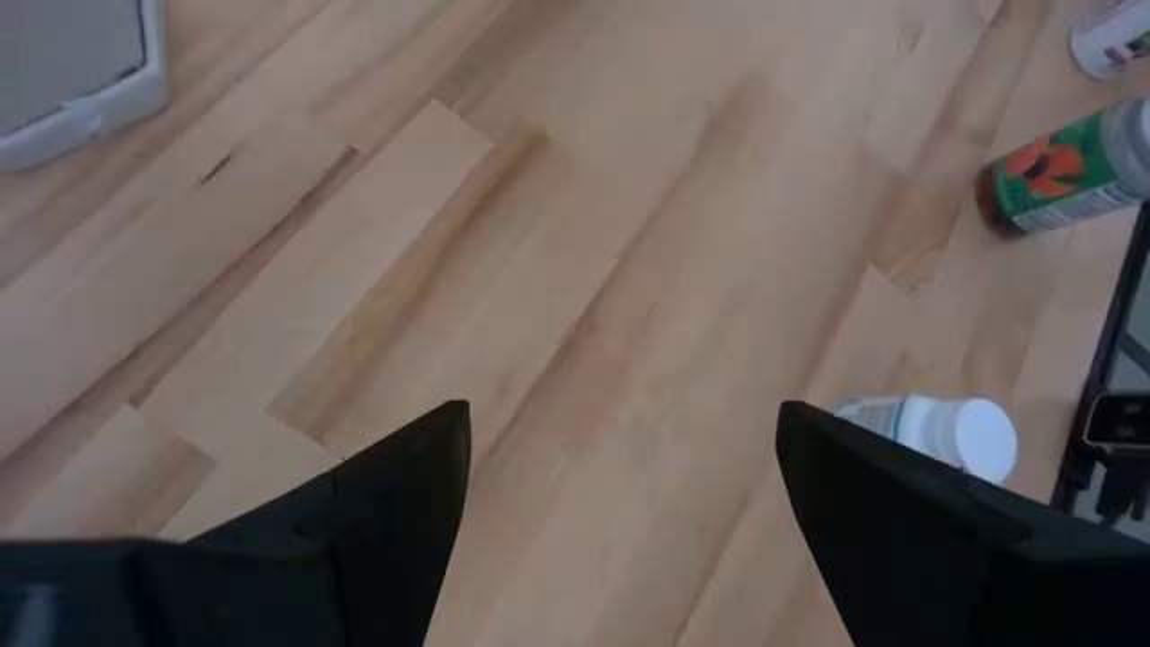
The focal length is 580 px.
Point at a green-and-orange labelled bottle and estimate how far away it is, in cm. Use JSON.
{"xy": [1075, 177], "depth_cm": 36.6}
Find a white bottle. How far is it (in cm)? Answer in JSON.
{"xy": [956, 430], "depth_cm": 27.5}
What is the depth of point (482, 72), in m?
0.326
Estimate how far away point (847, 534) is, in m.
0.084
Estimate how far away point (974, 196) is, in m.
0.427
